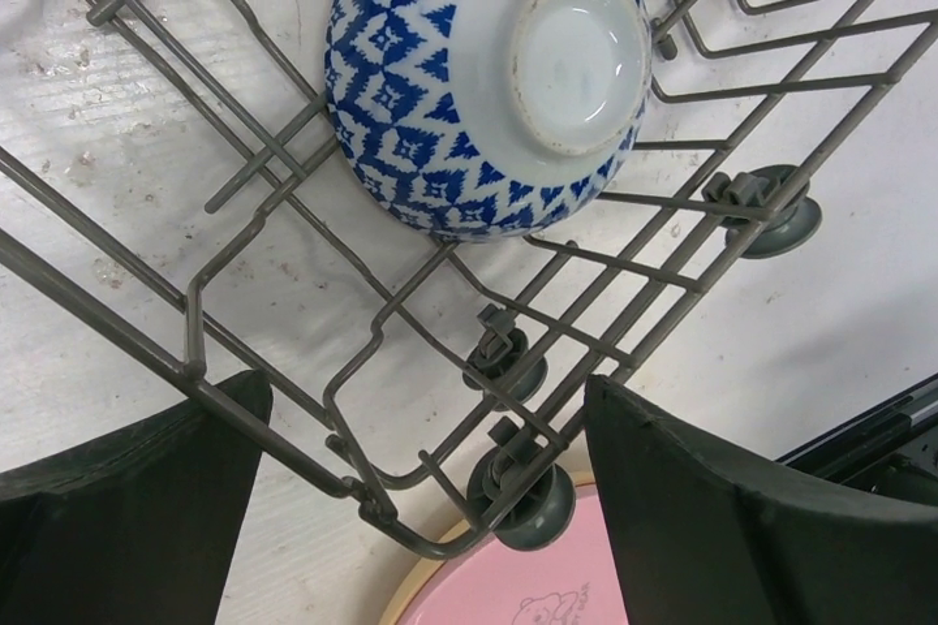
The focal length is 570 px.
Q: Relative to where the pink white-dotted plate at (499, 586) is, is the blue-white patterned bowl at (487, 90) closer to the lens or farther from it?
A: Closer.
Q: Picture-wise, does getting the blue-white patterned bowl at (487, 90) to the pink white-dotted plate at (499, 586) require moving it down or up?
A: Down.
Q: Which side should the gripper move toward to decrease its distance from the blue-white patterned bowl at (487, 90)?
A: Right.
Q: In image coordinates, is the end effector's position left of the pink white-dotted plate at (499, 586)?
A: Yes.
